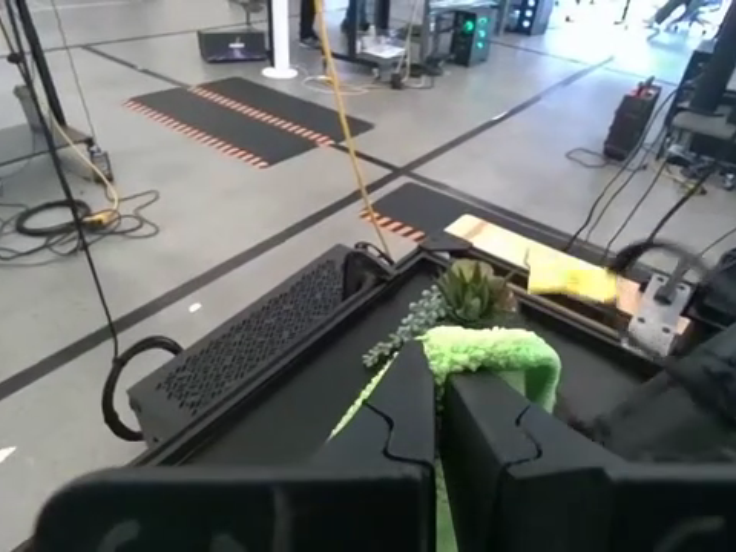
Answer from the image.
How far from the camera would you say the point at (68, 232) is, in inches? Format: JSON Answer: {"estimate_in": 87.9}
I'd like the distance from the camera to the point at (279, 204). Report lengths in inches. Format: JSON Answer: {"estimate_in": 100.2}
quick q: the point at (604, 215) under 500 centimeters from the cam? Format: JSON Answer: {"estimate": true}
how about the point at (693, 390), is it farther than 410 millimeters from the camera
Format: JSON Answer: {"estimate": false}
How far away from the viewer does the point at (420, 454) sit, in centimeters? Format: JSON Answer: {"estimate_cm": 6.0}
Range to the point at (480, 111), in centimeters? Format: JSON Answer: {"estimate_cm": 388.3}
